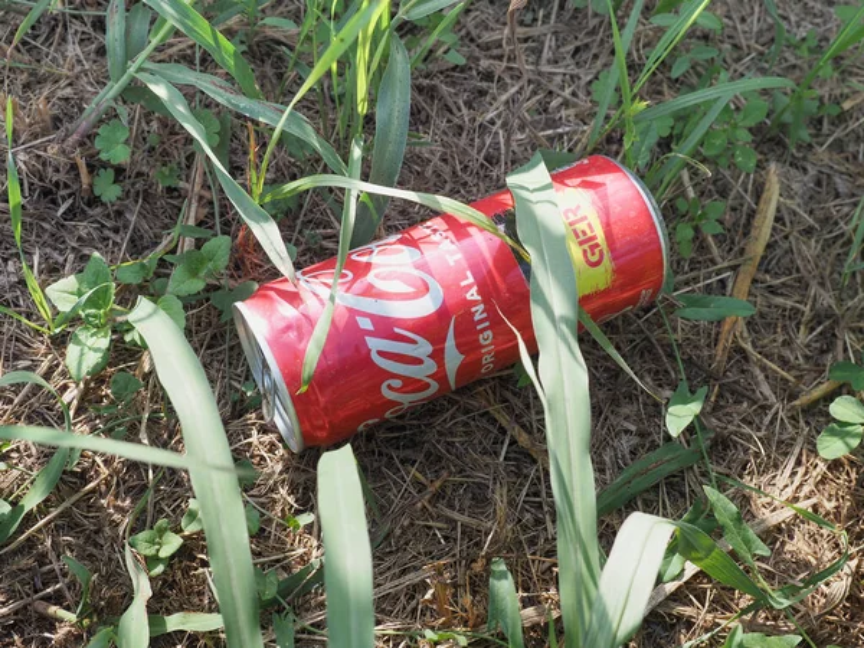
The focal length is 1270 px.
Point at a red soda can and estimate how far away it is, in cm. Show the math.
Position in the image: (438, 307)
Edge pixels: (257, 380), (658, 212)
Size in the image = √((658 - 257)² + (380 - 212)²) = 435 px
Physical size ≈ 14.3 cm
Distance from the camera = focal length × physical size / size in the image = 1270 × 14.3 / 435 = 41.7 cm
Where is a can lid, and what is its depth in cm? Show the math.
Position in the image: (268, 379)
Edge pixels: (236, 303), (298, 451)
Size in the image = √((298 - 236)² + (451 - 303)²) = 160 px
Physical size ≈ 5.4 cm
Distance from the camera = focal length × physical size / size in the image = 1270 × 5.4 / 160 = 42.9 cm
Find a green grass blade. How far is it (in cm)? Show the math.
Position in the image: (390, 192)
Edge pixels: (264, 195), (520, 246)
Size in the image = √((520 - 264)² + (246 - 195)²) = 261 px
Physical size ≈ 8.2 cm
Distance from the camera = focal length × physical size / size in the image = 1270 × 8.2 / 261 = 39.9 cm
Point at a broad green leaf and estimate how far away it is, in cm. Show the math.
Position in the image: (559, 388)
Edge pixels: (537, 154), (581, 642)
Size in the image = √((581 - 537)² + (642 - 154)²) = 490 px
Physical size ≈ 14.8 cm
Distance from the camera = focal length × physical size / size in the image = 1270 × 14.8 / 490 = 38.4 cm
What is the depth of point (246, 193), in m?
0.415
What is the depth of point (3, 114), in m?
0.453
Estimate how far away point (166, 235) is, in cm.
46.2
